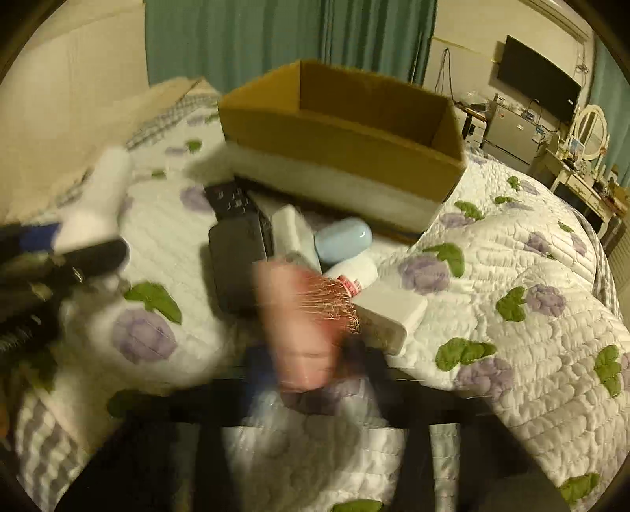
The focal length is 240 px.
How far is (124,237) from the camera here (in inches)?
6.21

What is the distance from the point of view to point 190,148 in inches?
12.06

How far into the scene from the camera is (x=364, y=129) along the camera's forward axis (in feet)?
0.502

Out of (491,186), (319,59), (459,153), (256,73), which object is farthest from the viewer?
(319,59)

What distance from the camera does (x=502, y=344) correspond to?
13.4cm

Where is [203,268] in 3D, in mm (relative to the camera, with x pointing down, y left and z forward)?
(2, 87, 176)

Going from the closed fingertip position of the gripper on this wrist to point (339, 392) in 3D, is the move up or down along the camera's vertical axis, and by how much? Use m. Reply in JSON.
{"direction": "down", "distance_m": 0.033}

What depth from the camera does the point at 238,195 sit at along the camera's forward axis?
226mm

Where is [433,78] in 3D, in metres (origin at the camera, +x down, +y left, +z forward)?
(-1.455, -0.924, 1.311)

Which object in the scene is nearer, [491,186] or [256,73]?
[491,186]

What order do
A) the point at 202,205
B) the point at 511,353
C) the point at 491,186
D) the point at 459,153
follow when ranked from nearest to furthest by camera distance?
the point at 511,353 < the point at 459,153 < the point at 202,205 < the point at 491,186

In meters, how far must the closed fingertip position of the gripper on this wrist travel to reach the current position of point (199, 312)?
0.087

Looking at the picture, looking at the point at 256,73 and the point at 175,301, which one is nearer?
the point at 175,301

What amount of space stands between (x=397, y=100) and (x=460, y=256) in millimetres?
225

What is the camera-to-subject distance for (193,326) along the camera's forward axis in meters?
0.149

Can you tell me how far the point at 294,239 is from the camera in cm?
17.2

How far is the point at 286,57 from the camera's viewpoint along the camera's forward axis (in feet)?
4.043

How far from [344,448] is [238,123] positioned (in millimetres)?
244

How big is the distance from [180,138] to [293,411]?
1.384ft

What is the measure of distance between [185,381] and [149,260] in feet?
0.328

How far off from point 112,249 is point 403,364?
7.50 inches

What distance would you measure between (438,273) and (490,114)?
1.661 metres

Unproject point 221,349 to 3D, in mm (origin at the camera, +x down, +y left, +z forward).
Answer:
(56, 62, 145)

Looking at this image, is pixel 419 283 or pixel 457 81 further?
pixel 457 81

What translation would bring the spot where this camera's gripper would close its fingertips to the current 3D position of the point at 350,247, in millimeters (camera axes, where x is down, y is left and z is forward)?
(-50, -28, 67)

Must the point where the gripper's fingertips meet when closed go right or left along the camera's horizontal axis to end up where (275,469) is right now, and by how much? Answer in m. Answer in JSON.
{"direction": "left", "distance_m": 0.020}

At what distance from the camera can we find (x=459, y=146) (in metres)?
0.169
